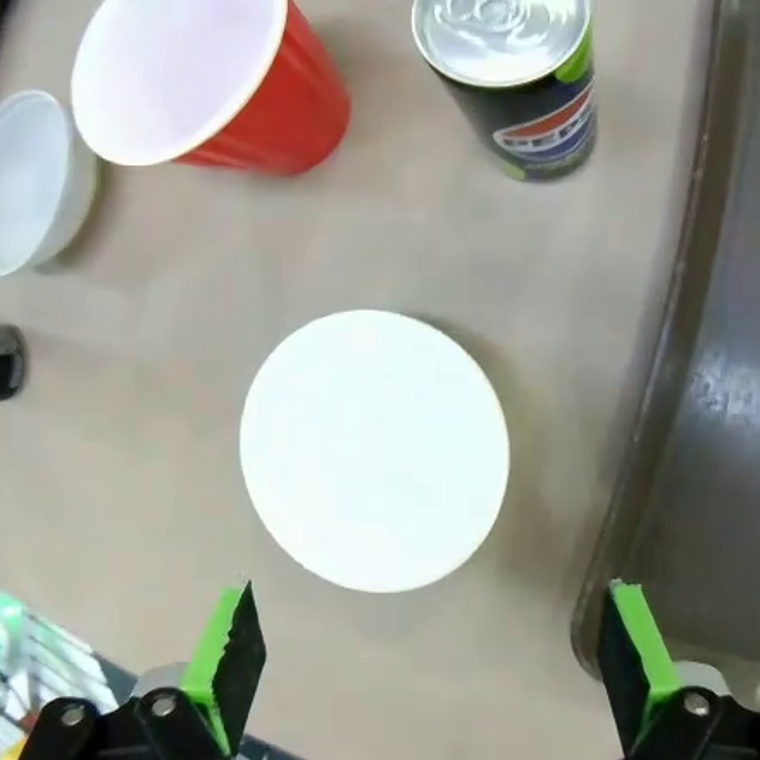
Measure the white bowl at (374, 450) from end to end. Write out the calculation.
True span ≈ 11.3 cm
Opposite edges: (374, 311), (374, 591)
Span in the image = 591 − 311 = 280 px
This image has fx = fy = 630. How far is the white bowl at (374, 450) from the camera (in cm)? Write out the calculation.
Depth = focal length × true span / span in the image = 630 × 11.3 / 280 = 25.4 cm
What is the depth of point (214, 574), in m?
0.33
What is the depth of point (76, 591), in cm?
36.8
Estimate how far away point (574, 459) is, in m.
0.27
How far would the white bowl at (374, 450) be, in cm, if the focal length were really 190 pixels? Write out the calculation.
Depth = focal length × true span / span in the image = 190 × 11.3 / 280 = 7.7 cm
